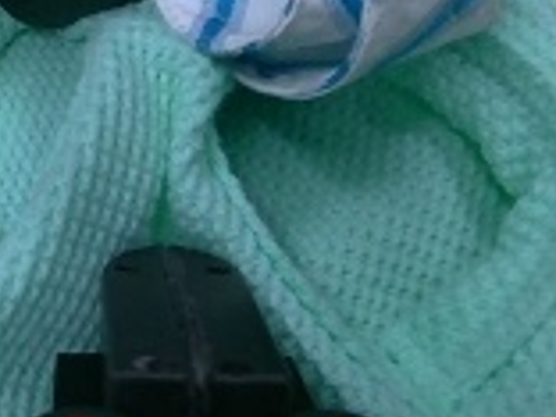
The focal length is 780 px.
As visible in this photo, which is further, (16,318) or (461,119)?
(461,119)

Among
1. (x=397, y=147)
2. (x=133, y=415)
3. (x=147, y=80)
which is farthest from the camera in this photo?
(x=397, y=147)

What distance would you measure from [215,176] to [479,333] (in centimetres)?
3.7

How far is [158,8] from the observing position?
4.30 inches

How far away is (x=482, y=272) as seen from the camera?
10.4 cm

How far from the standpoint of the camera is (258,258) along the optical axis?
99 mm

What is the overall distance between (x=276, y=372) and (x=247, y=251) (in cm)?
2.7

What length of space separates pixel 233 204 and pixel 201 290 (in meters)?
0.017

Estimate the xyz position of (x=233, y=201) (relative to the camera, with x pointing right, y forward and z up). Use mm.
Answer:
(-6, 102, 1)

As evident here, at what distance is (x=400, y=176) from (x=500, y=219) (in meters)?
0.015

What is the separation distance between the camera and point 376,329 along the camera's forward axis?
0.333ft

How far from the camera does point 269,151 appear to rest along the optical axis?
0.124 metres

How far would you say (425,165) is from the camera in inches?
4.69

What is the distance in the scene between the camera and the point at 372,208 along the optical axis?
0.357ft

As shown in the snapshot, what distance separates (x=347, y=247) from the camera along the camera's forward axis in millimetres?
106

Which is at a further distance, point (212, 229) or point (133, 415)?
point (212, 229)

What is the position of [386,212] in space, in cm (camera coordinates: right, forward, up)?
(1.3, 10.8, -0.1)

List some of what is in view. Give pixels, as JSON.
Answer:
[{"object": "green cloth", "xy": [172, 183]}]
